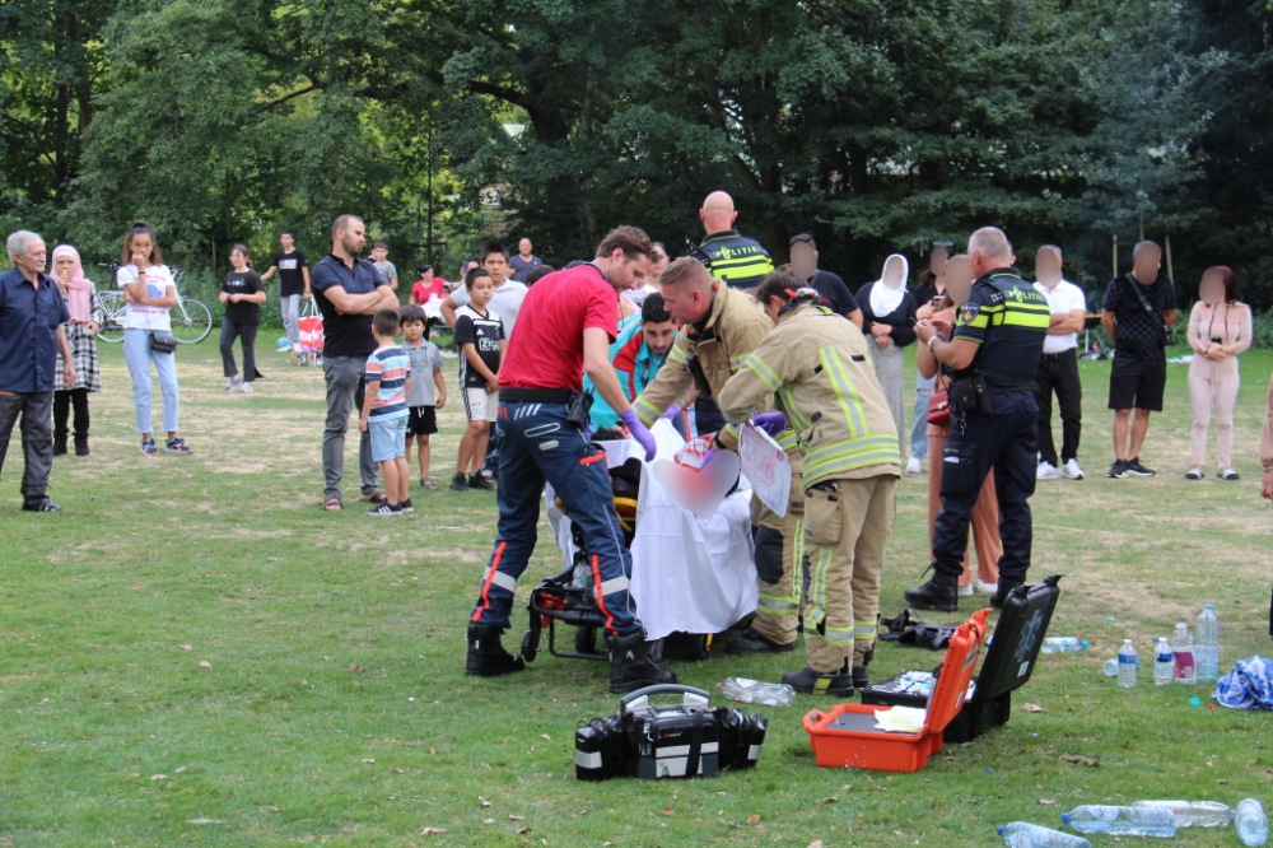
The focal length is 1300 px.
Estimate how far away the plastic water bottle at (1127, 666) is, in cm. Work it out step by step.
Edge pixels: (1128, 638), (1127, 688)
True span ~ 23.0 cm
Span in pixels = sqrt((1128 - 1127)**2 + (688 - 638)**2) = 50 px
Depth = focal length * true span / span in pixels = 1300 * 23.0 / 50 = 598.0 cm
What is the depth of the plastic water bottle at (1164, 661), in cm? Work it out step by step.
Edge pixels: (1164, 636), (1164, 685)
True span ~ 22.8 cm
Span in pixels = 685 - 636 = 49 px
Depth = focal length * true span / span in pixels = 1300 * 22.8 / 49 = 604.9 cm
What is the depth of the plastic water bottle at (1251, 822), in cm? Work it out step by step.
Edge pixels: (1250, 798), (1250, 846)
True span ~ 15.6 cm
Span in pixels = 846 - 798 = 48 px
Depth = focal length * true span / span in pixels = 1300 * 15.6 / 48 = 422.5 cm
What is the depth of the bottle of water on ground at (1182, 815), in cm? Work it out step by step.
Edge pixels: (1134, 806), (1228, 806)
True span ~ 31.3 cm
Span in pixels = 1228 - 1134 = 94 px
Depth = focal length * true span / span in pixels = 1300 * 31.3 / 94 = 432.9 cm
